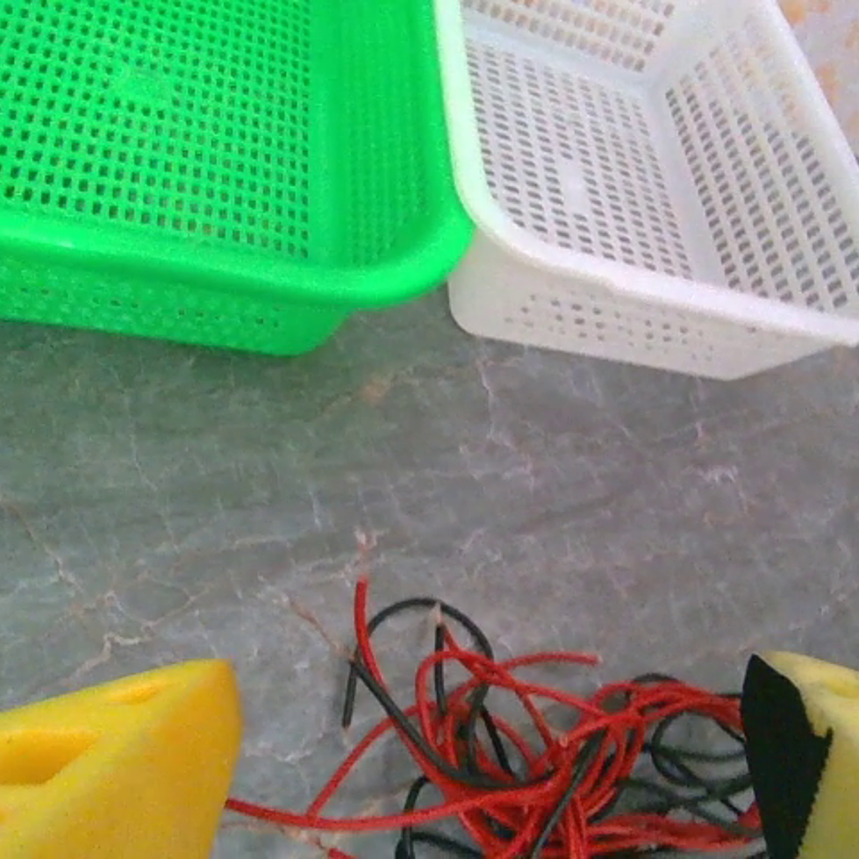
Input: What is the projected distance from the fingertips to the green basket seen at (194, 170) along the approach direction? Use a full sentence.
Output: For the fingertips to be even with the green basket, the arm must advance 0.296 metres.
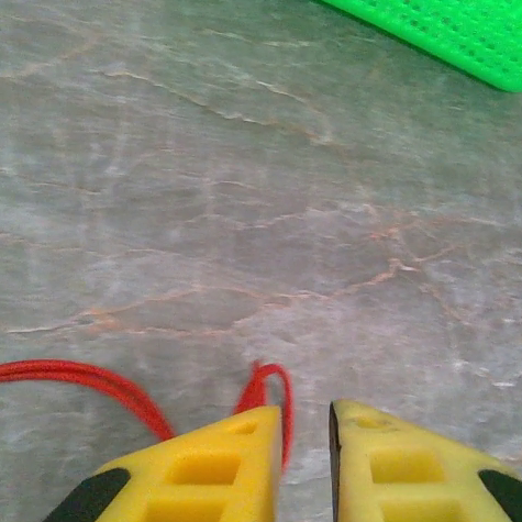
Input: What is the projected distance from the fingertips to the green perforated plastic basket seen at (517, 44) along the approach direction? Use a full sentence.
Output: For the fingertips to be even with the green perforated plastic basket, the arm must advance 0.164 metres.
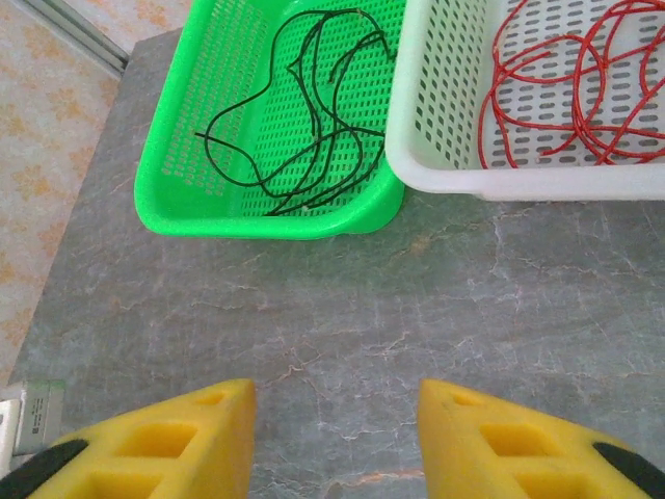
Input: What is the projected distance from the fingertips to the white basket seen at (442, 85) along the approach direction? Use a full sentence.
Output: For the fingertips to be even with the white basket seen at (442, 85), the arm must advance 0.242 metres.
